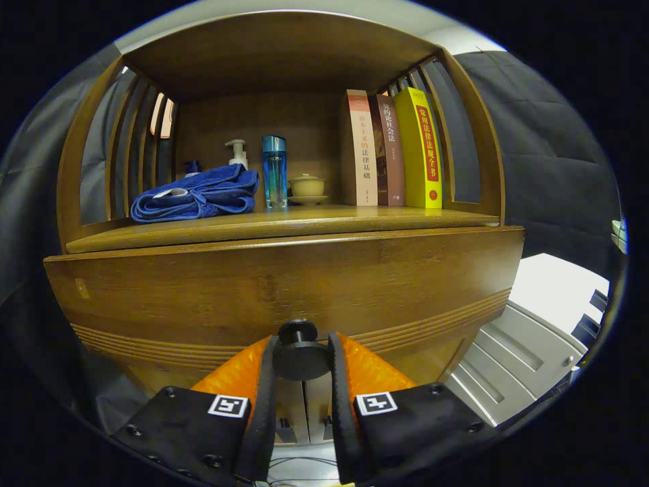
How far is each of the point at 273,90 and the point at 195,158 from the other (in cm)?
29.1

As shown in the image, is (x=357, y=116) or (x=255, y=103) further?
(x=255, y=103)

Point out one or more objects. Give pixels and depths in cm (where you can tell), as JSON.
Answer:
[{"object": "black knob", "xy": [300, 352]}, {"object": "countertop", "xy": [281, 226], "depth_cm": 17.0}]

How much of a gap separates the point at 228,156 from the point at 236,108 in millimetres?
159

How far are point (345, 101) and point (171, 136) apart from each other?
0.413 metres

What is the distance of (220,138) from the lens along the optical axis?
0.440m

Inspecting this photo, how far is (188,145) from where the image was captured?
1.383ft

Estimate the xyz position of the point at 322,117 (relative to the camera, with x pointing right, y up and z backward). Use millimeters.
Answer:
(6, 374, -485)

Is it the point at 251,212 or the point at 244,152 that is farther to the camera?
the point at 244,152

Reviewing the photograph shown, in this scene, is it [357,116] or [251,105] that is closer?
[357,116]

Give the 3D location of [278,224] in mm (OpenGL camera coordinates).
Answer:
(-36, 18, -171)

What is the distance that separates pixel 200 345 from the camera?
0.454ft

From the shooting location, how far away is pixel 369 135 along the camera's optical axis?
13.98 inches

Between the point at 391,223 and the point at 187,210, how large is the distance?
0.806ft

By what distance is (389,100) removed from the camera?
13.72 inches

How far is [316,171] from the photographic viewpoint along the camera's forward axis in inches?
20.27

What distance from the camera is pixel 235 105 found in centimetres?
42.4

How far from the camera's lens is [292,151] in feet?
1.606
